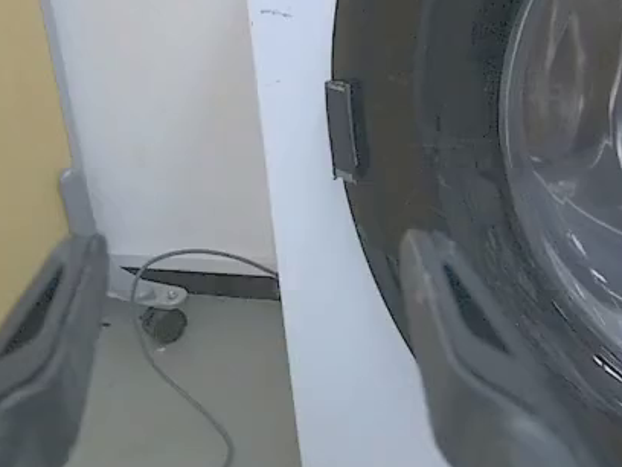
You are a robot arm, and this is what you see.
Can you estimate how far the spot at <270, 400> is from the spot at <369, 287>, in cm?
Approximately 52.5 cm
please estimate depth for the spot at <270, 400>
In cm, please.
Approximately 101.4 cm
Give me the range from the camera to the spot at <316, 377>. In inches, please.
Approximately 23.1 in
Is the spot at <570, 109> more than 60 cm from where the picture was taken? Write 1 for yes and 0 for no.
0
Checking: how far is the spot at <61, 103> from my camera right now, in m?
Approximately 1.170 m
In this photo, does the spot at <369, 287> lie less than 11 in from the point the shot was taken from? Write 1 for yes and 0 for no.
0
